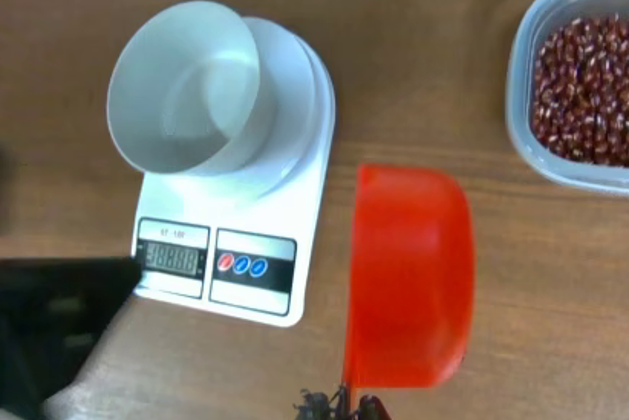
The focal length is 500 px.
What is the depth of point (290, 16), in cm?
41.0
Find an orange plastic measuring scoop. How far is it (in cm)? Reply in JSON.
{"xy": [410, 299], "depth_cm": 9.4}
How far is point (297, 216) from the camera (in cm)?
35.3
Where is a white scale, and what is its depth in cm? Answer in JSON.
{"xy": [224, 227], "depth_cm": 37.2}
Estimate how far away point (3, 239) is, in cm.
47.5
